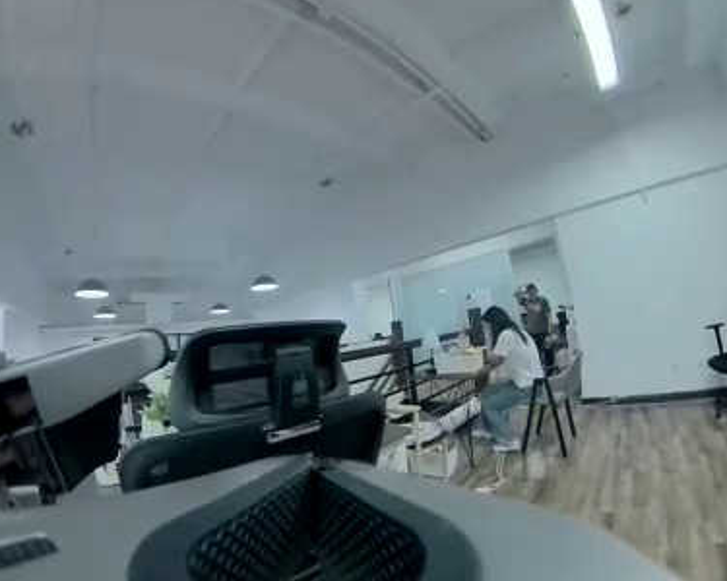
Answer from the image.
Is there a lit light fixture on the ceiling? Yes, a long bright light is glowing on the ceiling.
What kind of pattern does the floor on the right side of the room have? Wood-grain planks
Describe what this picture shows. A tilted view of a bright office with white walls, hanging lamps and a black chair up close, where a long-haired person in a white top sits at a table and another person stands behind.
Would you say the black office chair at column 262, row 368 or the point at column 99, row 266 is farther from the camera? The point at column 99, row 266.
